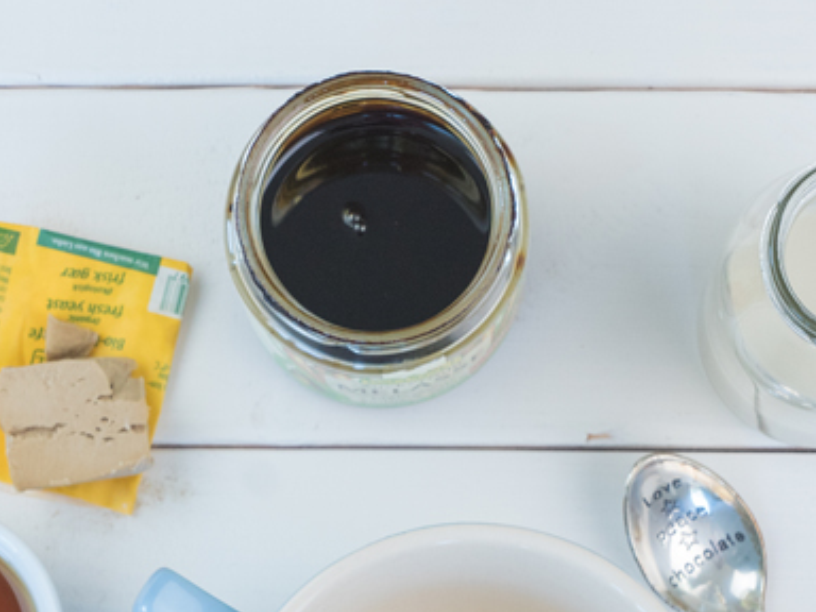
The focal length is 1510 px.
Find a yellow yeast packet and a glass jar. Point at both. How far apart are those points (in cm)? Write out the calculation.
Yellow yeast packet: at (75, 298), depth ≈ 39.3 cm
Glass jar: at (413, 338), depth ≈ 33.8 cm
Gap in the image plane ≈ 8.9 cm
Depth gap = 39.3 - 33.8 = 5.5 cm
Total distance = √(gap in the image plane² + depth gap²) = √(8.9² + 5.5²) = 10.5 cm
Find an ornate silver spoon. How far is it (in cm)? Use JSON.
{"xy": [729, 593], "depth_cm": 38.4}
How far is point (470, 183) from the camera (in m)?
0.36
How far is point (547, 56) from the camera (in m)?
0.40
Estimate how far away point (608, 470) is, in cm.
39.3
